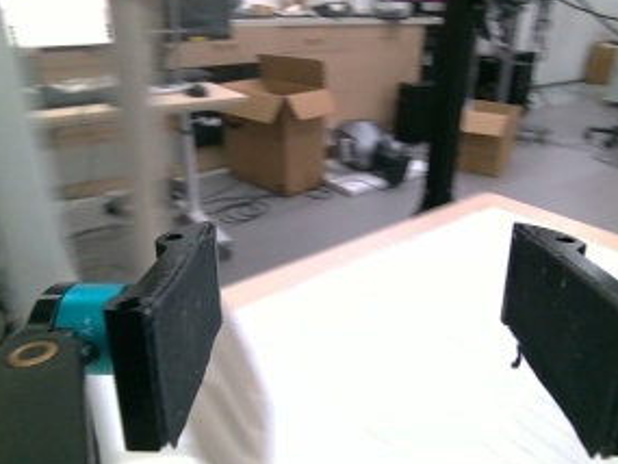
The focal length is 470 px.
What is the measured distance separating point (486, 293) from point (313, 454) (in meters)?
0.29

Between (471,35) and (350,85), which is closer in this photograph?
(471,35)

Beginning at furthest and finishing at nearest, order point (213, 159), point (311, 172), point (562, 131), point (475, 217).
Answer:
point (562, 131) > point (213, 159) > point (311, 172) > point (475, 217)

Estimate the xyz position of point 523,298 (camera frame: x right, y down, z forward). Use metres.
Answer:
(0.046, 0.014, 0.101)

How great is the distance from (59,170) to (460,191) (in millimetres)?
1924

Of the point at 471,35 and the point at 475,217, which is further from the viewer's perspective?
the point at 471,35

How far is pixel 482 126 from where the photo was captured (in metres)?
2.64

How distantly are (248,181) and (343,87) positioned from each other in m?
1.00

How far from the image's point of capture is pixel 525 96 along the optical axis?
148.97 inches

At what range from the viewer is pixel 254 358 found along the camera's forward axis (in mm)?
437

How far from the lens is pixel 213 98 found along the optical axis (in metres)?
1.59

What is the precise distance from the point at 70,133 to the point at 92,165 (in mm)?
150

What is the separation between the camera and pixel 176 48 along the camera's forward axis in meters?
1.92

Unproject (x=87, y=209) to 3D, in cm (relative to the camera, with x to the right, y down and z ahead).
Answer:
(-107.0, -11.0, 228.9)

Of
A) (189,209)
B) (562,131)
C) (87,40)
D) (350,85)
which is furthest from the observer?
(562,131)

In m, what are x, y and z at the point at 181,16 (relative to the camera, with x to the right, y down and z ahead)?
(-0.474, -0.802, 1.748)

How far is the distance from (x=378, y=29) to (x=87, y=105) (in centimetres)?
225.4

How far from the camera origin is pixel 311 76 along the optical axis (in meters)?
2.42

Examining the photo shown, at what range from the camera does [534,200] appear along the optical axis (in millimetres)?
2441

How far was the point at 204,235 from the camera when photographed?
0.320 feet

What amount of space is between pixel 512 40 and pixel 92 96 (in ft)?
9.90

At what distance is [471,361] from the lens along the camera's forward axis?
1.425 ft

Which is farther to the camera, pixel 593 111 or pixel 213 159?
pixel 593 111
